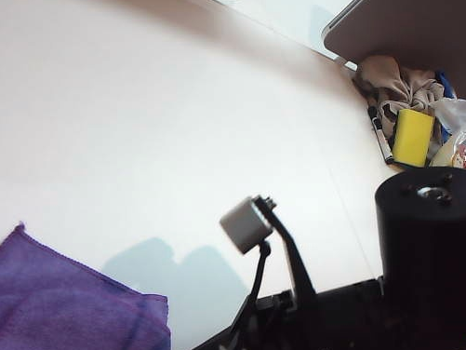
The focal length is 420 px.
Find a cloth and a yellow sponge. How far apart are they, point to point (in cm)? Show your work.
Cloth: at (68, 343), depth ≈ 28.7 cm
Yellow sponge: at (413, 124), depth ≈ 83.0 cm
Gap in the image plane ≈ 47.9 cm
Depth gap = 83.0 - 28.7 = 54.3 cm
Distance = √(gap in the image plane² + depth gap²) = √(47.9² + 54.3²) = 72.4 cm
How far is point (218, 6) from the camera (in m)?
0.665
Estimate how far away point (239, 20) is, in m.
0.692
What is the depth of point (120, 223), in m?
0.363
